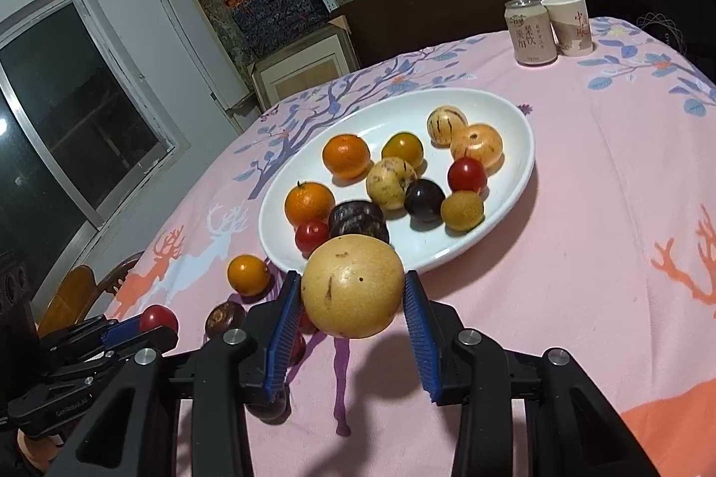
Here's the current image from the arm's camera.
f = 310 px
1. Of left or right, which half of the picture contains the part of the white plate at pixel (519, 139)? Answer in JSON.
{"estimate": "right"}
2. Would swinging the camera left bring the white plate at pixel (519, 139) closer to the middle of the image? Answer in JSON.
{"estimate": "no"}
